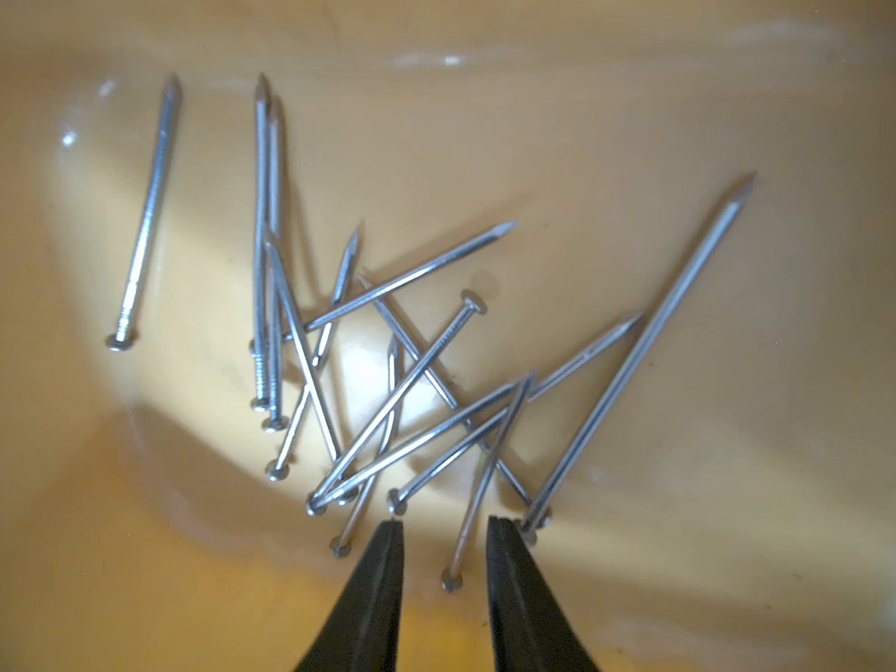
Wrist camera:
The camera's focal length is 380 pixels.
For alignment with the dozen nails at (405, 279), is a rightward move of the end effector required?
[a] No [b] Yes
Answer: [a]
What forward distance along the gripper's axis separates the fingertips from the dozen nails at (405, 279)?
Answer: 1.7cm
